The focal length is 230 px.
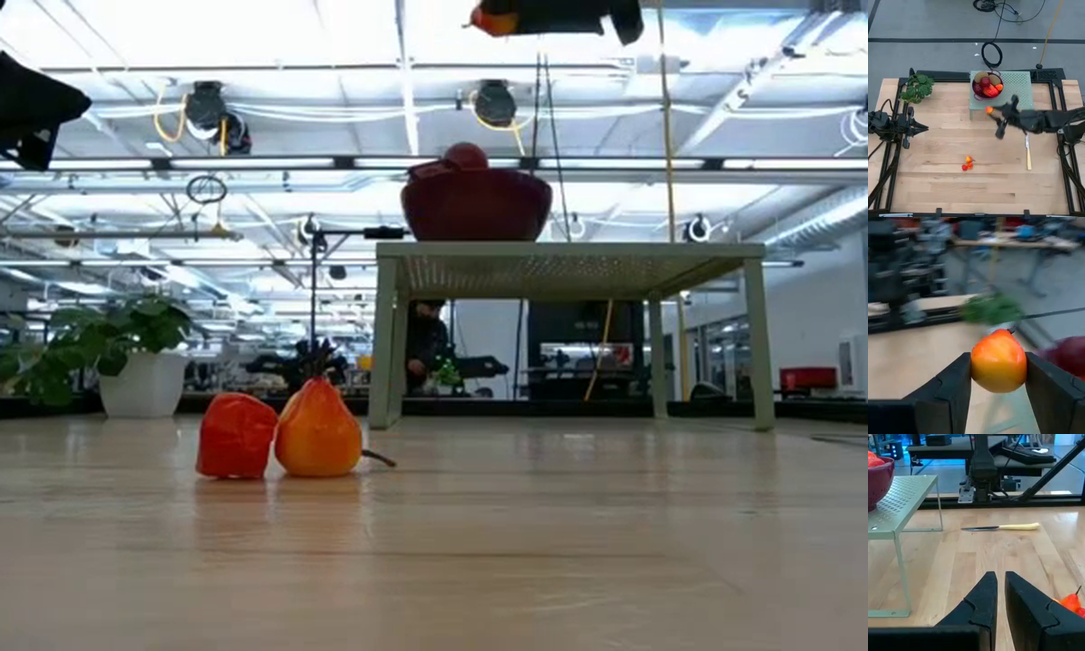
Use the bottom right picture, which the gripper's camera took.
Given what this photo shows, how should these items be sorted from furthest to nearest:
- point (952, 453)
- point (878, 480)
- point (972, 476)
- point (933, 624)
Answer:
1. point (952, 453)
2. point (972, 476)
3. point (933, 624)
4. point (878, 480)

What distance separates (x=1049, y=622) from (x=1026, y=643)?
1.7cm

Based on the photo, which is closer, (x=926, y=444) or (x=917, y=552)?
(x=917, y=552)

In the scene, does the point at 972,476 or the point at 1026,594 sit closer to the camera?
the point at 1026,594

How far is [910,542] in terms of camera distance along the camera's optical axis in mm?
576

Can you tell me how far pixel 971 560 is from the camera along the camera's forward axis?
0.497 metres

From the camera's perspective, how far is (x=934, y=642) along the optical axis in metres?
0.036

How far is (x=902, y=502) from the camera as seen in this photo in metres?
0.394

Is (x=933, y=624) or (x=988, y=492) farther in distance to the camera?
(x=988, y=492)

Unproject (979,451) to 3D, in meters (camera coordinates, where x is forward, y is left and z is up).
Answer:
(0.704, -0.010, 0.286)

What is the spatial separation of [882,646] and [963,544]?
52.1 cm

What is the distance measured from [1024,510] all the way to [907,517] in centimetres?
48.4

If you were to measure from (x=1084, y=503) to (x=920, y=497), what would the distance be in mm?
587

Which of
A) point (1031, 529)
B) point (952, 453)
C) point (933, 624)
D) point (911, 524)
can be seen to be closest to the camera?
point (933, 624)

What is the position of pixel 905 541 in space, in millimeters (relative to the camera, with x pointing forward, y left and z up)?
(584, 185, 3)

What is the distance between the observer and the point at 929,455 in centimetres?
120.1

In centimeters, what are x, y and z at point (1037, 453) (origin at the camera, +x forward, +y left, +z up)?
(114.7, -31.3, 46.0)

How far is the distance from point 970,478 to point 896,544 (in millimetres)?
506

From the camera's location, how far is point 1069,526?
62.9cm

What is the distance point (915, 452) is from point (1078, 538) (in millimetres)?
997

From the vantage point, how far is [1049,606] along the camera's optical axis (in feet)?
0.228

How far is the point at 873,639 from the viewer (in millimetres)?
36

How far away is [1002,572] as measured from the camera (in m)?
0.455
